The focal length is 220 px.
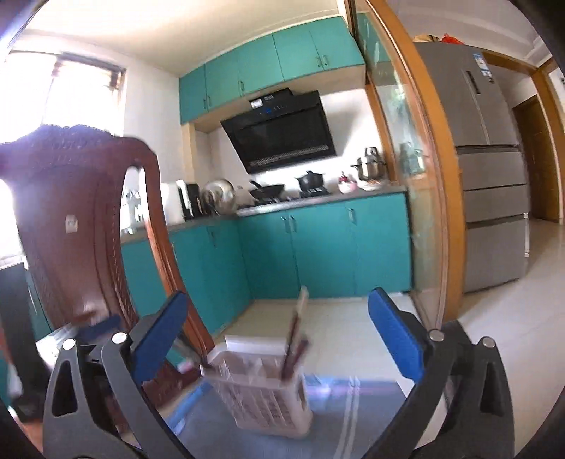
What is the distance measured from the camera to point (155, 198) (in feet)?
1.24

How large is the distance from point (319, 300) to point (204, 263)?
0.88 m

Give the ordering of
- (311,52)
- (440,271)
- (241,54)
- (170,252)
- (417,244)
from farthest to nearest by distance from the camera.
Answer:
(241,54), (311,52), (417,244), (440,271), (170,252)

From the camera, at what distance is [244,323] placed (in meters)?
1.42

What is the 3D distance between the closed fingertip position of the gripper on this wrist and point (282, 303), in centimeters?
162.2

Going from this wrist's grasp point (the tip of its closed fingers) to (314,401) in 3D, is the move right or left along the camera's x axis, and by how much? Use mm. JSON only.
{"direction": "right", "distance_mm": 61}

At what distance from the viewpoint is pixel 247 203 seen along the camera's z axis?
206.3cm

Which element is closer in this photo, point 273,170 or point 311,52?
point 311,52

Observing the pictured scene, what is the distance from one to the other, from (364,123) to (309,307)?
1616 millimetres

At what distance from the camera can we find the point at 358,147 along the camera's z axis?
5.676 feet

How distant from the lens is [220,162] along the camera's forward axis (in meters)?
2.17

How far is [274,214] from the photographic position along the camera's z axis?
155.7 centimetres

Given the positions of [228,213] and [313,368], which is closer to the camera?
[313,368]

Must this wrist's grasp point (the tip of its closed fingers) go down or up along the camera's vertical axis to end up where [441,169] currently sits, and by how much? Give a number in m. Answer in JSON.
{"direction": "up", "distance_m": 0.261}

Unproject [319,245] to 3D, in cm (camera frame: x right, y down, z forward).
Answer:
(26.9, 11.8, 148.7)

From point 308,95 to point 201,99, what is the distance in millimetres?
1017

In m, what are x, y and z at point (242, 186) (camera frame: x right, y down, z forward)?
(-0.375, -0.418, 2.111)

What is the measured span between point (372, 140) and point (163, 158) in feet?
5.95

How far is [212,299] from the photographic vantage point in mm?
1283

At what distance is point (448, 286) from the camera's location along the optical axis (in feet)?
2.27

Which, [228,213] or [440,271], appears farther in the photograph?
[228,213]

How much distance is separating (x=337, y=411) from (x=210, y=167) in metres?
2.27

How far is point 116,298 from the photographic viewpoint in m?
0.26

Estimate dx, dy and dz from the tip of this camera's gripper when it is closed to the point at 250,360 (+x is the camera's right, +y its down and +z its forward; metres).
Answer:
(-0.048, 0.172, 0.166)

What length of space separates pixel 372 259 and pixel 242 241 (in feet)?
3.18

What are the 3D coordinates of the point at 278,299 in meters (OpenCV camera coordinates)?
(-0.015, 0.569, 1.672)

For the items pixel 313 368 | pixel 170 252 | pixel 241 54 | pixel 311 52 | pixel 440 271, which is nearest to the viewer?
pixel 170 252
